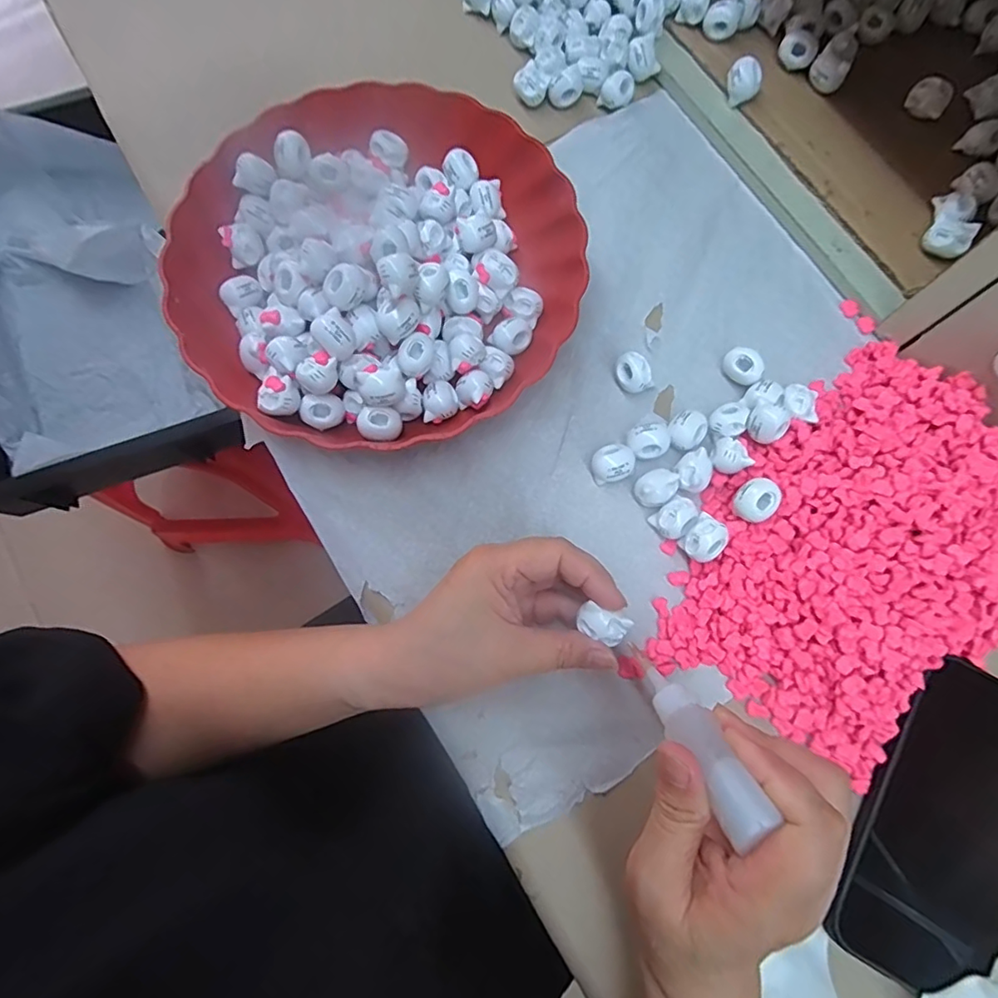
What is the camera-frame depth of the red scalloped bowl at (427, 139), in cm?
33.0
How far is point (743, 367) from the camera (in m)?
0.336
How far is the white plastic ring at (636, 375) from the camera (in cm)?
34.3
